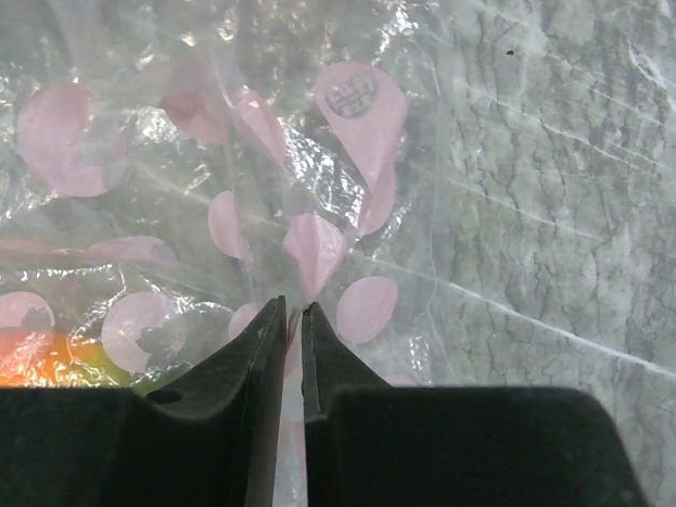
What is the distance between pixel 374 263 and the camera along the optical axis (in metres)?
0.19

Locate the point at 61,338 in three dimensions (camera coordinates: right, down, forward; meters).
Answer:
(-0.102, 0.031, 0.166)

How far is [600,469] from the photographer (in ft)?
0.10

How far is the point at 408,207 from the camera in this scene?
0.19 m

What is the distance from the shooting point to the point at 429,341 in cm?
20.4

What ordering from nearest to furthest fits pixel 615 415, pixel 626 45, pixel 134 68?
1. pixel 134 68
2. pixel 626 45
3. pixel 615 415

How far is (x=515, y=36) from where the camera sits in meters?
0.18

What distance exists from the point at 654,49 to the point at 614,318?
11.1cm

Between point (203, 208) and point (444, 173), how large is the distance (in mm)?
95

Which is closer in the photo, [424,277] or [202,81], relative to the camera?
[202,81]

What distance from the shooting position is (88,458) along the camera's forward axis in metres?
0.03

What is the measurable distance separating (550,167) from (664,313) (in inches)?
3.46

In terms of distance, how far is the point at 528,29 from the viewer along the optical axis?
18.1 centimetres

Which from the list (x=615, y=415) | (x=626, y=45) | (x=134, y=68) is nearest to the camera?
(x=134, y=68)

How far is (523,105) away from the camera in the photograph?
0.615 feet

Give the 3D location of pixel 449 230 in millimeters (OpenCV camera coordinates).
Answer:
(45, -9, 195)

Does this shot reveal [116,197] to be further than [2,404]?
Yes

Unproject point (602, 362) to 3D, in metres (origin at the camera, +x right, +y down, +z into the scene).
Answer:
(0.119, 0.049, 0.218)

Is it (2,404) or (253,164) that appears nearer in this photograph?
(2,404)

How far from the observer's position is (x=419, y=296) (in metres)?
0.20

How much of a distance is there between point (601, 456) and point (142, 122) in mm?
173

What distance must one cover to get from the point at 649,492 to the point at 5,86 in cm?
33.1

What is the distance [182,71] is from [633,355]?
0.23m
